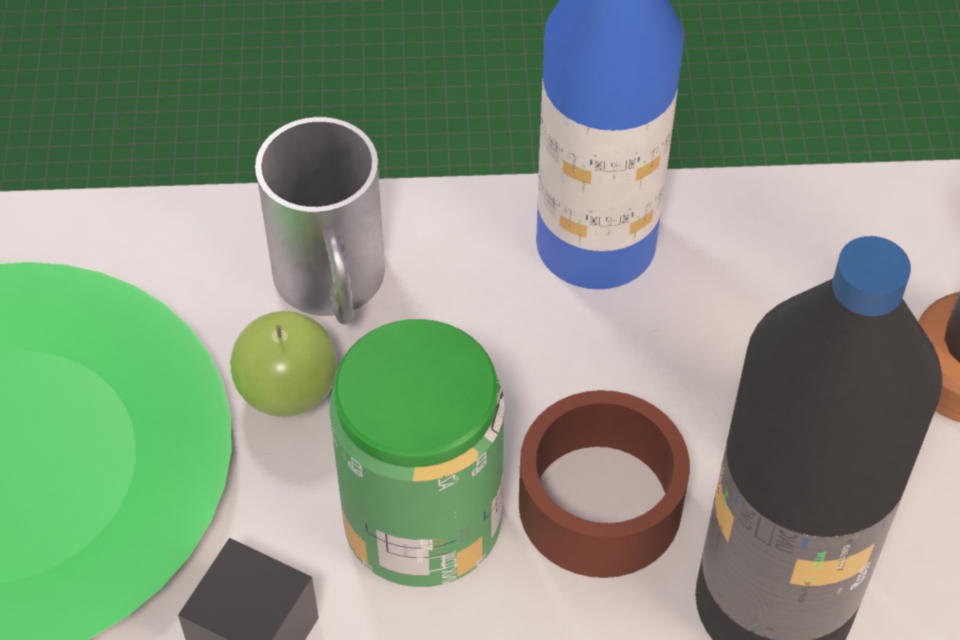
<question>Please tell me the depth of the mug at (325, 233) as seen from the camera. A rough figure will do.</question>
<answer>Approximately 41 inches.</answer>
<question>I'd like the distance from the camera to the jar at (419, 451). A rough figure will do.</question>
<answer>Close to 36 inches.</answer>
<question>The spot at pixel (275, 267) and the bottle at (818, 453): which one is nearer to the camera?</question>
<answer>Closer: the bottle at (818, 453)</answer>
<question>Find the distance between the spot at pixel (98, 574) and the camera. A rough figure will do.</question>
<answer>Somewhere near 40 inches.</answer>
